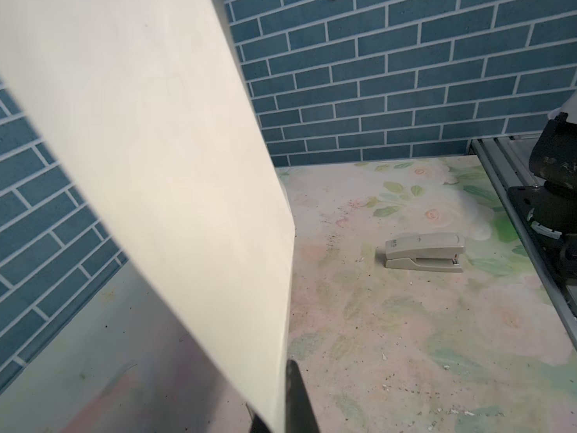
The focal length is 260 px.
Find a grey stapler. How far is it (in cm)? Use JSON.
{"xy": [414, 251], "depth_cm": 38.0}
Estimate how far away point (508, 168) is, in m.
0.526
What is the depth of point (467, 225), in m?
0.438
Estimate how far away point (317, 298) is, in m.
0.393
